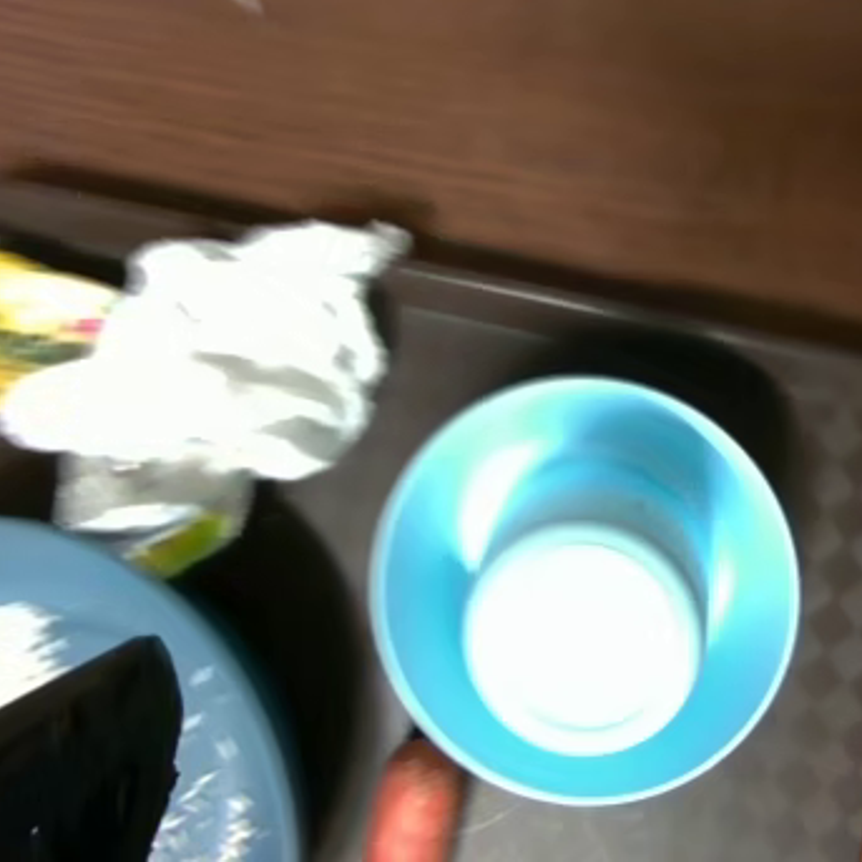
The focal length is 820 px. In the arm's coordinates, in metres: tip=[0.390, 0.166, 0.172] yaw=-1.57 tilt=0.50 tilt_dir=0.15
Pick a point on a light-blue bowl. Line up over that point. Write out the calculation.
Light-blue bowl: pixel (559, 436)
Where the gripper would land: (588, 584)
Gap right in the picture ≈ -0.011 m
Gap up in the picture ≈ 0.036 m
Picture right, in the arm's axes = (cos(yaw), sin(yaw)) = (cos(-1.57), sin(-1.57)) = (0.001, -1.000)
Picture up, in the arm's axes = (-sin(yaw), cos(yaw)) = (1.000, 0.001)
Move = gap right * picture right + gap up * picture up = -0.011 * (0.001, -1.000) + 0.036 * (1.000, 0.001) = (0.036, 0.011) m
New position = tip + move = (0.390, 0.166) + (0.036, 0.011) = (0.426, 0.177) m
Distance to move = sqrt(0.036^2 + 0.011^2) = 0.038 m
Lined up before the move (within 0.02 m)? 0.038 >= 0.02, so no
